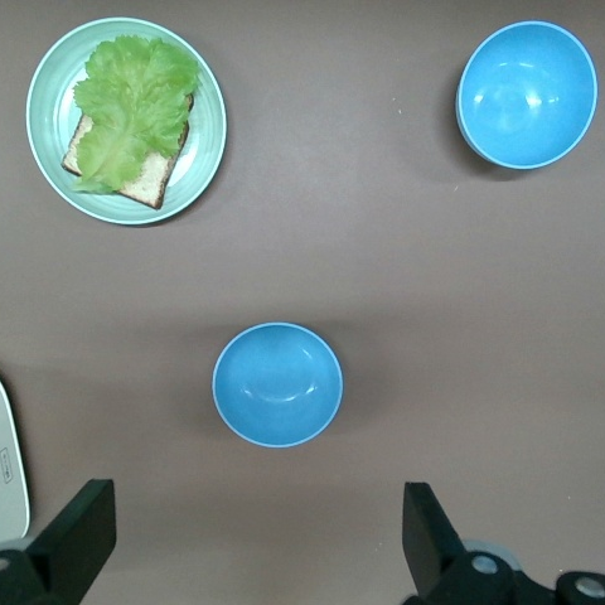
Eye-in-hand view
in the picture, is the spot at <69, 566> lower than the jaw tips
yes
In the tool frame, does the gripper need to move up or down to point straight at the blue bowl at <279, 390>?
down
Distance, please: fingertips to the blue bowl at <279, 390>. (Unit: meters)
0.386 m
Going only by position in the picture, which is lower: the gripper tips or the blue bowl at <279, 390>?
the gripper tips
